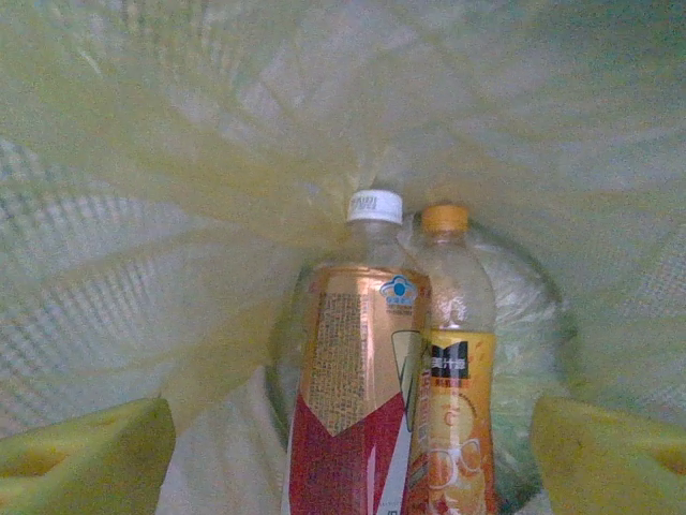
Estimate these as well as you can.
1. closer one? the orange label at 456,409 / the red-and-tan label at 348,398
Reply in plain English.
That would be the red-and-tan label.
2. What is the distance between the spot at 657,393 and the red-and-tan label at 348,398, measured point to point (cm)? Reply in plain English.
It comes to 15 cm.
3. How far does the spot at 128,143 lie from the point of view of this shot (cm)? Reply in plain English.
Estimated at 8 cm.
